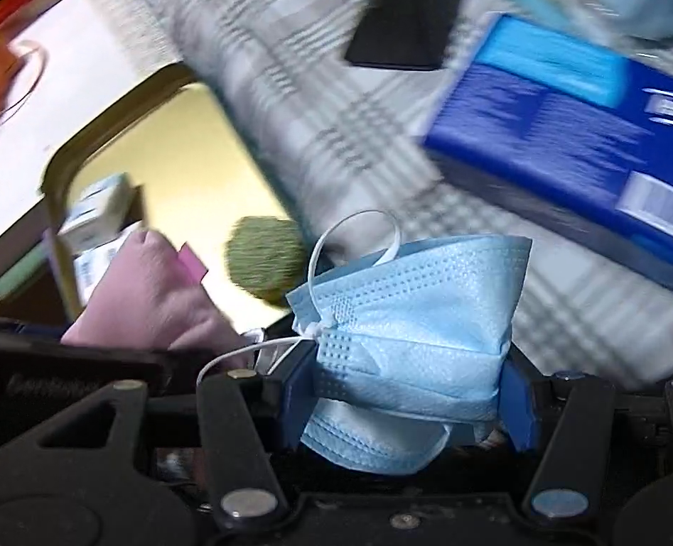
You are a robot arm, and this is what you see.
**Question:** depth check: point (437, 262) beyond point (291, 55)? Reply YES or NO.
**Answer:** NO

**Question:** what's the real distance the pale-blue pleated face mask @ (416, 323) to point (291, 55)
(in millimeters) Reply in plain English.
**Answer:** About 310 millimeters apart.

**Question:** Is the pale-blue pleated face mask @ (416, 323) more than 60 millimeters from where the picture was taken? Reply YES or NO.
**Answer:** YES

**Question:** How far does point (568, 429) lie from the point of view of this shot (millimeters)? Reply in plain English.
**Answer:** I'd estimate 73 millimeters.

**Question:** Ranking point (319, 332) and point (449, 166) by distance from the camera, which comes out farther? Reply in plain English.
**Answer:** Probably point (449, 166).

